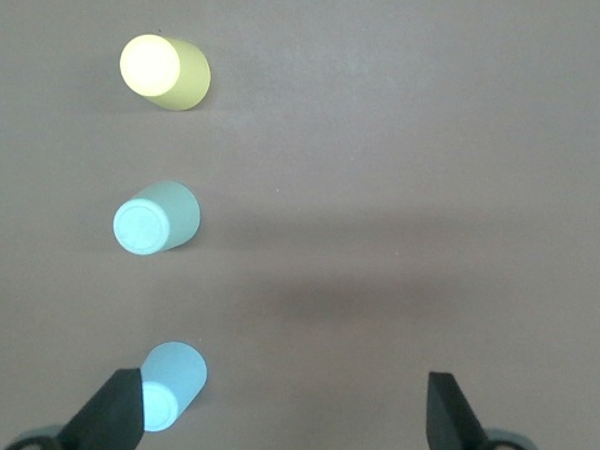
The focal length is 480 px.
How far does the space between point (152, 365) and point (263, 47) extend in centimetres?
37.0

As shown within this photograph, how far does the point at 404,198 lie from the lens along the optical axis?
1.775ft

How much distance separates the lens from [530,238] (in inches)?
21.27

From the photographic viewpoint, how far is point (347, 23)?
0.510 meters

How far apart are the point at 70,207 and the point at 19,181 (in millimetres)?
65

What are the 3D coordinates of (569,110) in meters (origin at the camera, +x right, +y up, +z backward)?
(0.297, 0.126, -0.512)

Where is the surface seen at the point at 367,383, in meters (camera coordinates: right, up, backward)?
(0.082, -0.191, -0.584)

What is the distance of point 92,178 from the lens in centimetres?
55.9

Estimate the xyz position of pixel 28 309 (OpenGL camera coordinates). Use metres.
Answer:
(-0.325, -0.101, -0.593)

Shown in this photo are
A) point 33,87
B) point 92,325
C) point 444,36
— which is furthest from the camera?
point 92,325

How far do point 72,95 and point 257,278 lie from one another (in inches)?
11.48

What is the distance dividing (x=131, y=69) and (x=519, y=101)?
40.2 cm

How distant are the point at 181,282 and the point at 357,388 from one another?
0.246 metres

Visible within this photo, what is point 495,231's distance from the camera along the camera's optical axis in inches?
21.31

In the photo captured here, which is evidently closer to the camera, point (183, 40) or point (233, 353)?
point (183, 40)

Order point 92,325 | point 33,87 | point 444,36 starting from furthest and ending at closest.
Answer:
point 92,325, point 33,87, point 444,36

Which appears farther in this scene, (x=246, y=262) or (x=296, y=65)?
(x=246, y=262)

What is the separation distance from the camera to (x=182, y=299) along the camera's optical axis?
1.901ft

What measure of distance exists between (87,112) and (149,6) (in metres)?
0.135

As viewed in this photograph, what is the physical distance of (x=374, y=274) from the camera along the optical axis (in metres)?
0.560

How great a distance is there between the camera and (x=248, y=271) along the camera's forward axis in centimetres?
56.8

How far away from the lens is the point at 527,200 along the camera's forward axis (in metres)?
0.533
